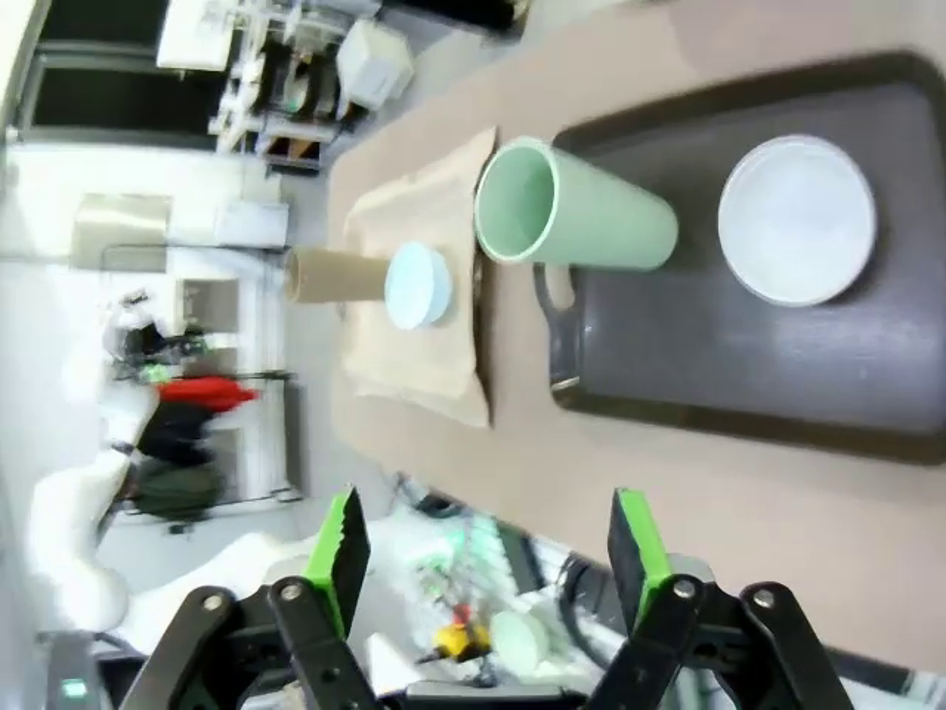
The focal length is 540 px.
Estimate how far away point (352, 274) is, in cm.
78.0
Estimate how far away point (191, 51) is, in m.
2.246
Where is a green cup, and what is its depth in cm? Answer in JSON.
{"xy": [559, 228], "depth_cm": 34.0}
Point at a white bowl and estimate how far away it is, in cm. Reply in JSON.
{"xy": [419, 287], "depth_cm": 67.6}
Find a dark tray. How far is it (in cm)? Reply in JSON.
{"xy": [674, 346], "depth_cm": 44.6}
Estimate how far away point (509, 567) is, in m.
0.844
